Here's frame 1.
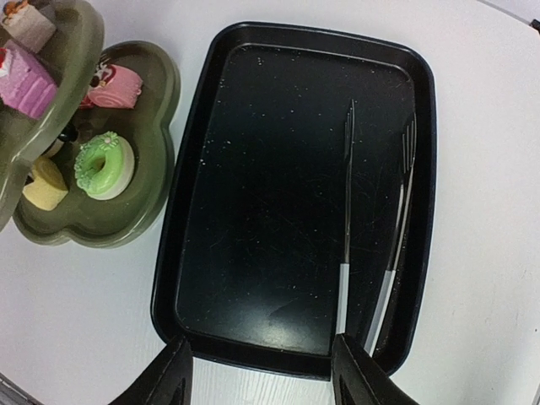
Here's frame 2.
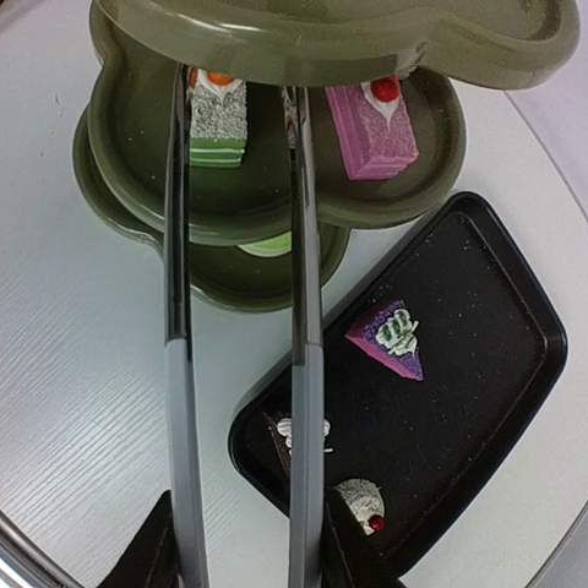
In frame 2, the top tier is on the right.
